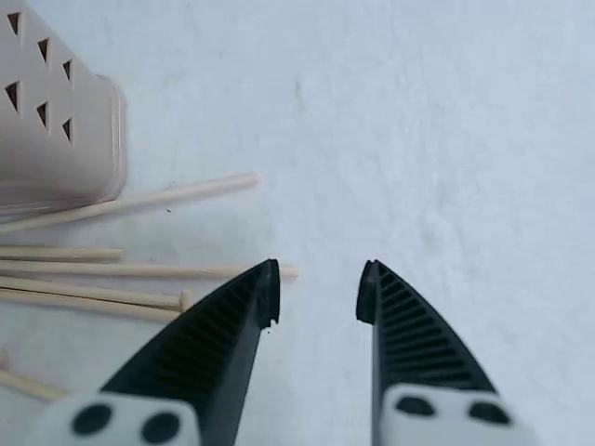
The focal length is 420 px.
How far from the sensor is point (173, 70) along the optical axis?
23.2cm

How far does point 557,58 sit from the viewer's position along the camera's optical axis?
0.22 meters

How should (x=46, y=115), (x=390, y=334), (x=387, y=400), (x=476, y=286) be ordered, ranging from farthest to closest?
(x=476, y=286) → (x=46, y=115) → (x=390, y=334) → (x=387, y=400)

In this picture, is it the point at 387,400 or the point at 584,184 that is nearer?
the point at 387,400

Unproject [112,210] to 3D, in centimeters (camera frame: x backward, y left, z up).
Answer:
(-22.1, 9.3, 0.3)

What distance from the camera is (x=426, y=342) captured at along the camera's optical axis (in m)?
0.10

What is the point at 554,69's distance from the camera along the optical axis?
0.719 feet

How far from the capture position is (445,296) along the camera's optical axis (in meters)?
0.20

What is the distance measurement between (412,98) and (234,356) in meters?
0.17

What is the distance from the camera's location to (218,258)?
213 mm

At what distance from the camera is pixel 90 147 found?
0.630 ft

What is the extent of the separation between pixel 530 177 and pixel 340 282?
107 mm

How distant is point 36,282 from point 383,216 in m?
0.18

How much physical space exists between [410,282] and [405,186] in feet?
0.16

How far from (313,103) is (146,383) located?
173mm

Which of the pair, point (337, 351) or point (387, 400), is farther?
point (337, 351)

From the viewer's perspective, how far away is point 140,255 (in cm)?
21.6

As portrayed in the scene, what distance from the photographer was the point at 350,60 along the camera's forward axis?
226mm

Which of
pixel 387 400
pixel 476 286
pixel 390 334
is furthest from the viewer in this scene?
pixel 476 286

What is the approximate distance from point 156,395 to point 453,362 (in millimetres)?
61

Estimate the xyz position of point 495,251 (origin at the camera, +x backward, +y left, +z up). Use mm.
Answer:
(-205, -98, -17)

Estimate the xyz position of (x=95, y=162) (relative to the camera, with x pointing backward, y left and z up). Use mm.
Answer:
(-196, 91, 25)
